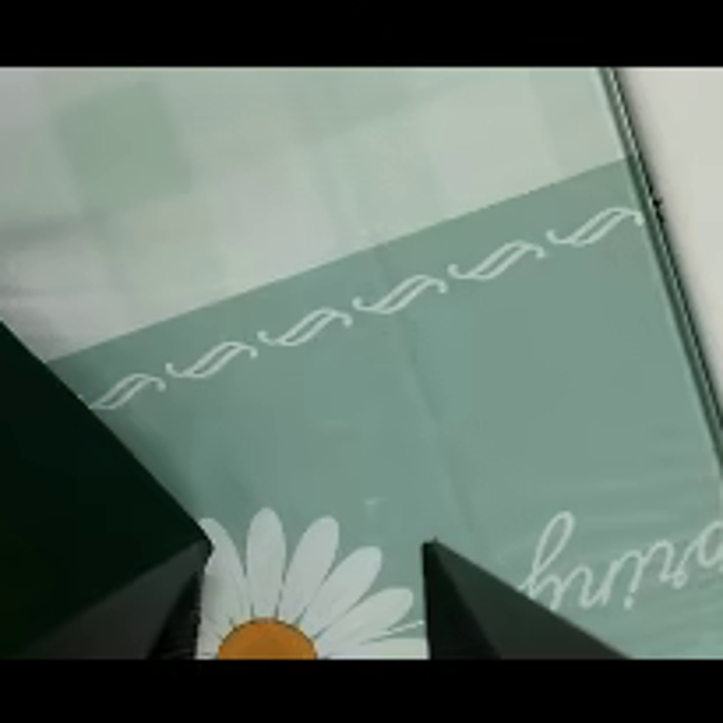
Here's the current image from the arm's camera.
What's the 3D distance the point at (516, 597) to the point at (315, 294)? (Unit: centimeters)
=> 15.9 cm
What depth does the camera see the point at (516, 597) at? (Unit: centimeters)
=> 15.9 cm
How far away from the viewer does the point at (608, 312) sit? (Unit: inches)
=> 11.8 in
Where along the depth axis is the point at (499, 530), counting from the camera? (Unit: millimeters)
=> 301 mm
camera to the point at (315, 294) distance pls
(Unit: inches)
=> 11.6 in
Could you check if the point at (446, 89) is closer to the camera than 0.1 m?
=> no
